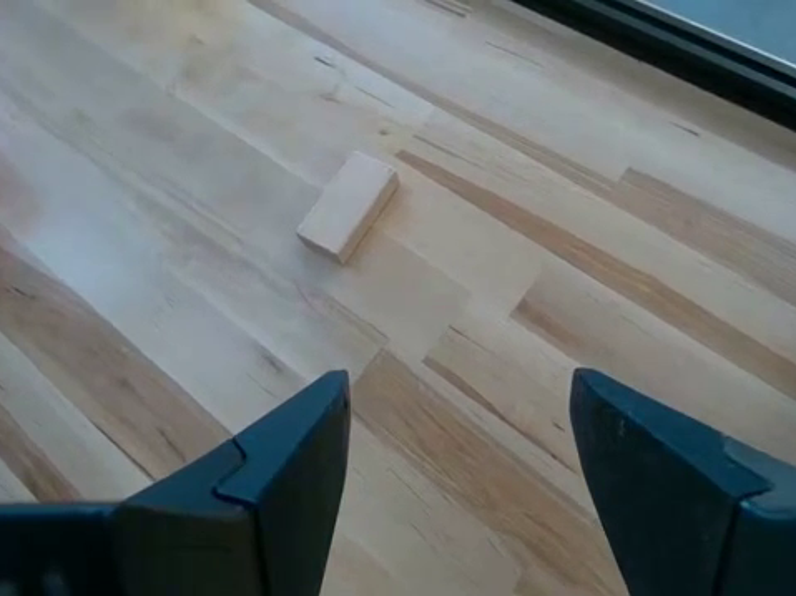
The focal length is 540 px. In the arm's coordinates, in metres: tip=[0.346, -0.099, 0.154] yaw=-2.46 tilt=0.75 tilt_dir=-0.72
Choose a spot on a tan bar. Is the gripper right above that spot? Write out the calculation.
Tan bar: at (348, 206)
Going straight down, the gripper lands at: (488, 463)
Error right in the image ≈ -0.071 m
Error up in the image ≈ 0.136 m
Image right, in the arm's axes = (cos(yaw), sin(yaw)) = (cos(-2.46), sin(-2.46)) = (-0.777, -0.630)
Image up, in the arm's axes = (-sin(yaw), cos(yaw)) = (0.630, -0.777)
Move = error right × image right + error up × image up = -0.071 × (-0.777, -0.630) + 0.136 × (0.630, -0.777) = (0.141, -0.061) m
Goal = tip + move = (0.346, -0.099) + (0.141, -0.061) = (0.487, -0.160) m
Distance to move = √(0.141² + (-0.061)²) = 0.154 m
Lined up (within 0.02 m)? 0.154 ≥ 0.02, so no
